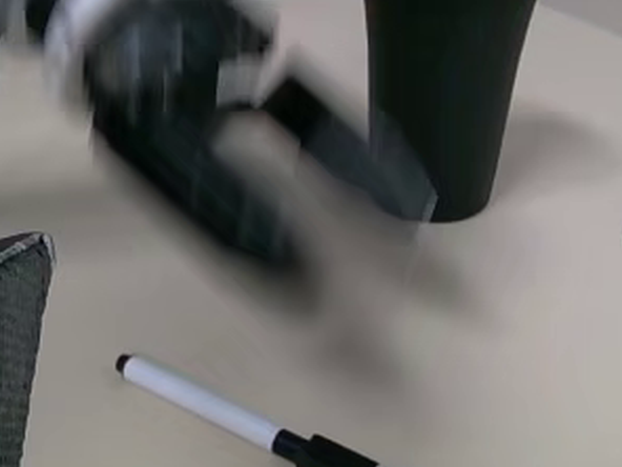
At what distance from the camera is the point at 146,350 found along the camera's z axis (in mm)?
303

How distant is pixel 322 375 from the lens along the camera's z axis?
0.294m

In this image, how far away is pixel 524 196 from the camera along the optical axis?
1.342 ft

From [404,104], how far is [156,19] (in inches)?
5.62

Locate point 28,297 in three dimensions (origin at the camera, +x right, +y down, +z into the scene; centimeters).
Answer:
(-3.1, 0.7, 9.0)

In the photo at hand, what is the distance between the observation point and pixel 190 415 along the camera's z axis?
277 millimetres

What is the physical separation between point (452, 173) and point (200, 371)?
15.2cm

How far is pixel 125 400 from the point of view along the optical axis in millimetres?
282

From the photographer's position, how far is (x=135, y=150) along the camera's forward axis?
0.239m

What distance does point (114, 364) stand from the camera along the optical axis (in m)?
0.296

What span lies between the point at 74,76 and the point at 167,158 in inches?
2.01

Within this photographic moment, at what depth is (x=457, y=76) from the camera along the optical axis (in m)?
0.352

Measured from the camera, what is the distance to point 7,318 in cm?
8.4

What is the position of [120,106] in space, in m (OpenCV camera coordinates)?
(-0.057, -0.038, 0.243)

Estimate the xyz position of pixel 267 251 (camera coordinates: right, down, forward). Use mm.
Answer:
(-11, 4, 215)

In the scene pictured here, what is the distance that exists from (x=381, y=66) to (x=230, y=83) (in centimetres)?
11.9
